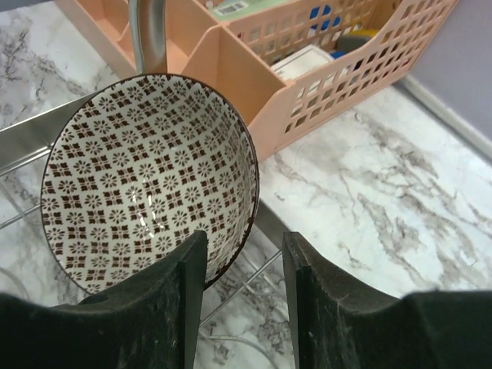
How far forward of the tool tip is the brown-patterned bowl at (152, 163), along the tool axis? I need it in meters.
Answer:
0.064 m
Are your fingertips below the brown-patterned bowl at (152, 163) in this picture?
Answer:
yes
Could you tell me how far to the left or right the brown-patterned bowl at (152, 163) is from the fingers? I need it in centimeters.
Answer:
left 5.9 cm
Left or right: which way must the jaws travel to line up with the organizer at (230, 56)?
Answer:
left
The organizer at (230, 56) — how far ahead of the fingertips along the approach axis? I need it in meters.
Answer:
0.179 m
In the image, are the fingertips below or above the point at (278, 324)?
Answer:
above
